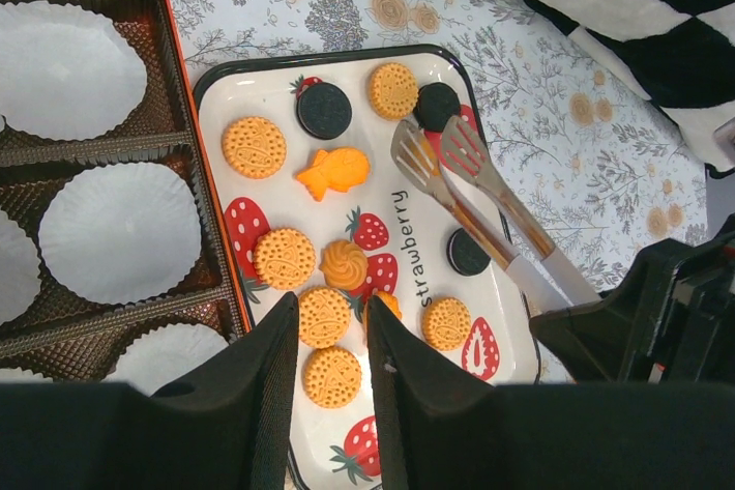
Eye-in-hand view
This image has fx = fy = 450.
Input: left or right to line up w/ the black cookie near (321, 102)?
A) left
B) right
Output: A)
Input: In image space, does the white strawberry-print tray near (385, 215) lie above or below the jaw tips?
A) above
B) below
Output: A)
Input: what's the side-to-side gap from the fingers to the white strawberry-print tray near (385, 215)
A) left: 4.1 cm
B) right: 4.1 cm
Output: B)
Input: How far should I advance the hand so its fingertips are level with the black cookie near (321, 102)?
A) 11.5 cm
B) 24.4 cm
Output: B)
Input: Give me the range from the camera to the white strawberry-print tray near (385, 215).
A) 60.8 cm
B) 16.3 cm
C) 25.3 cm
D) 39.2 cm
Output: D)
